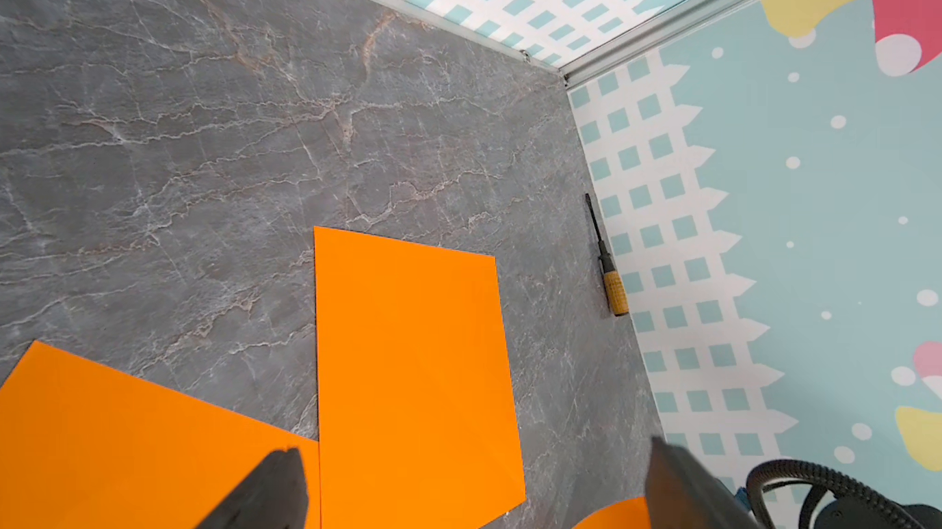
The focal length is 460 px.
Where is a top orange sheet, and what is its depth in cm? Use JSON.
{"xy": [414, 381], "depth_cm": 31.4}
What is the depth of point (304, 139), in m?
0.294
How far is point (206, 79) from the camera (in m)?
0.253
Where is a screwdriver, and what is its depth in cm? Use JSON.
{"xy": [615, 290], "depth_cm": 60.5}
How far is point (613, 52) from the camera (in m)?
0.714
